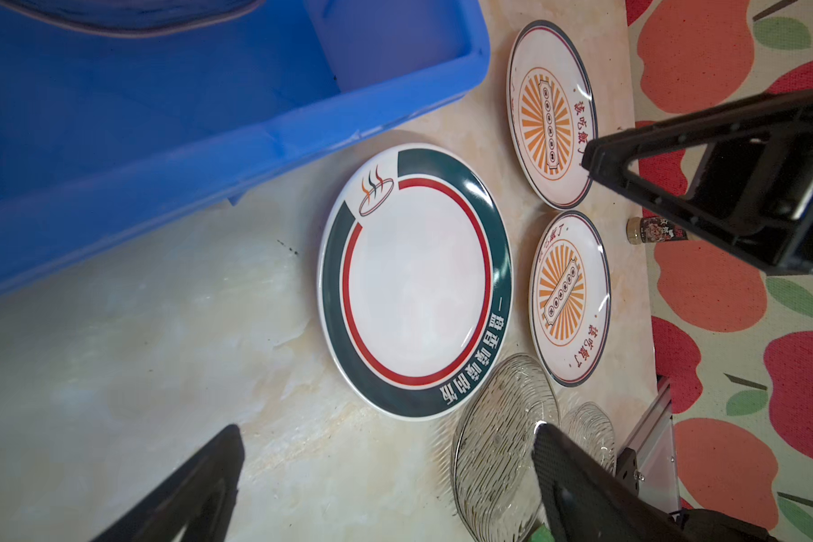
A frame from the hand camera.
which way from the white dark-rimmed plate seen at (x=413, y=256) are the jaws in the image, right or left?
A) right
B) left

B

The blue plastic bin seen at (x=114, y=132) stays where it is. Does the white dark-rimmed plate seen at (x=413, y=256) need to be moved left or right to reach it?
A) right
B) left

B

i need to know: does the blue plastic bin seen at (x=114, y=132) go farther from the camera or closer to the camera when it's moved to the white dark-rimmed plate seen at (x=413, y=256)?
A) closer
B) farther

B

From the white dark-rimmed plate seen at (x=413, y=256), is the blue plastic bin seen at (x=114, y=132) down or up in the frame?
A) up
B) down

A

